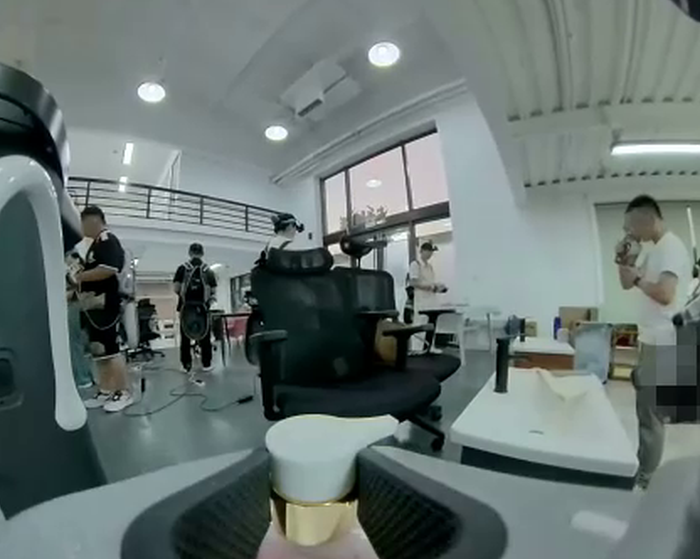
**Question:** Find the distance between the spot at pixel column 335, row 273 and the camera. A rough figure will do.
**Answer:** 1.4m

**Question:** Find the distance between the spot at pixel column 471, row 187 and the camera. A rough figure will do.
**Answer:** 4.3m

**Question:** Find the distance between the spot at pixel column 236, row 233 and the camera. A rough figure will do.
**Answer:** 5.6m

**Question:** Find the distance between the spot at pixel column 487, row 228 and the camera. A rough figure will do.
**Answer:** 4.1m

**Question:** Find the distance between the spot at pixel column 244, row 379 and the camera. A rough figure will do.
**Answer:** 2.4m

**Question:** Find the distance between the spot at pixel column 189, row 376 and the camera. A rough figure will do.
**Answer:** 2.5m

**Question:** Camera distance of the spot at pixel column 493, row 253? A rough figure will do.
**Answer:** 4.0m

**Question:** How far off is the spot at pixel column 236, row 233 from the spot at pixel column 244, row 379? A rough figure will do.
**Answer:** 4.2m

